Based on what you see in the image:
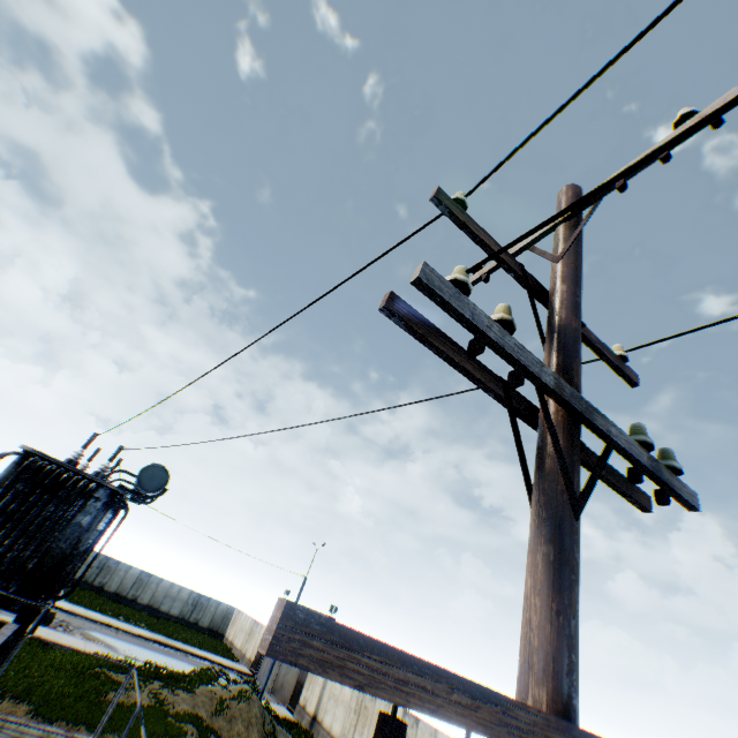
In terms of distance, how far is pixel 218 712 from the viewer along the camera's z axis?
1817 centimetres

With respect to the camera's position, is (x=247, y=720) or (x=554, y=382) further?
(x=247, y=720)

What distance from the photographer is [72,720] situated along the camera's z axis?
1316cm

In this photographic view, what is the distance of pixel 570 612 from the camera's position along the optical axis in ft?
4.88

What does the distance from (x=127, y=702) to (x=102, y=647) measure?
383 inches

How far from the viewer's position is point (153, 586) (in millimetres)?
41781

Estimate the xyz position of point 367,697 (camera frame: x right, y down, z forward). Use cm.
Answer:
(-10, 1885, 2120)

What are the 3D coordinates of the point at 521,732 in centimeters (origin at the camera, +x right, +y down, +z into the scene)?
(46, 111, 112)

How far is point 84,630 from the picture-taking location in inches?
1000

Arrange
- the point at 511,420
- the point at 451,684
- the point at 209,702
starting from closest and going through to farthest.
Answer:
1. the point at 451,684
2. the point at 511,420
3. the point at 209,702

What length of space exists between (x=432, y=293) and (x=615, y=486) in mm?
1865

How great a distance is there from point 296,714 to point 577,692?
109ft

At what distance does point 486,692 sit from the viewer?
110cm

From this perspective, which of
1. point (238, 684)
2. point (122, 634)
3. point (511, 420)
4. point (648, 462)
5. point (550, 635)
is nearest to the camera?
point (550, 635)

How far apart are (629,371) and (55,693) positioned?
69.2 ft

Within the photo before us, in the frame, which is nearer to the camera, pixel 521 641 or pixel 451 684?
pixel 451 684

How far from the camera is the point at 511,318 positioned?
72.2 inches

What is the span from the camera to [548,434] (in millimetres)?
1980

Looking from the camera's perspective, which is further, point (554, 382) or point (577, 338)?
point (577, 338)

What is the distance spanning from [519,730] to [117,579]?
52901 millimetres

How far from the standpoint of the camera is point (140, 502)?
1230cm

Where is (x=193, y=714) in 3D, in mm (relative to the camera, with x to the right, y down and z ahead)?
(-8042, 15794, 16875)

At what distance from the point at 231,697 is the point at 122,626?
54.4ft
